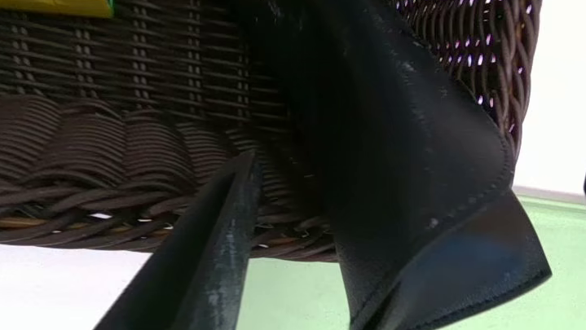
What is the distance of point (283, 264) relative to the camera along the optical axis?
26.3 cm

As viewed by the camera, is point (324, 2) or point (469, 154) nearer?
point (469, 154)

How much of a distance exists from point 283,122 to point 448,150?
142mm

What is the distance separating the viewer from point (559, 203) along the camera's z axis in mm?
304

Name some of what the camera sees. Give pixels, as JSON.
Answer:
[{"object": "black glasses case", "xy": [382, 134]}]

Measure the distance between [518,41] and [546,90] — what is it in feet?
0.489

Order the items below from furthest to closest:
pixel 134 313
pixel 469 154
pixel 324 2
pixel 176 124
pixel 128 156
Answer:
1. pixel 176 124
2. pixel 128 156
3. pixel 324 2
4. pixel 469 154
5. pixel 134 313

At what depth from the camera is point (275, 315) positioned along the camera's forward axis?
261 millimetres

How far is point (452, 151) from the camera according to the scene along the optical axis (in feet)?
0.390

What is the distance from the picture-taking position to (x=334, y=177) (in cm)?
14.4

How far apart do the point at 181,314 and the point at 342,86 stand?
0.083 metres

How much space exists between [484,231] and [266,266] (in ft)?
0.513

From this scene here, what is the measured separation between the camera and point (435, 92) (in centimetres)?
13.1

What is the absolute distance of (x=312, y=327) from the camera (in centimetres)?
26.5

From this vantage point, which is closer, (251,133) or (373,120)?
(373,120)

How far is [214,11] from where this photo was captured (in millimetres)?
249

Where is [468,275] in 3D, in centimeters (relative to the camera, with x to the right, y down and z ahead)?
(4.2, 2.7, 12.1)

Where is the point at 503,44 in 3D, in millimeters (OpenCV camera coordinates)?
(75, -43, 180)
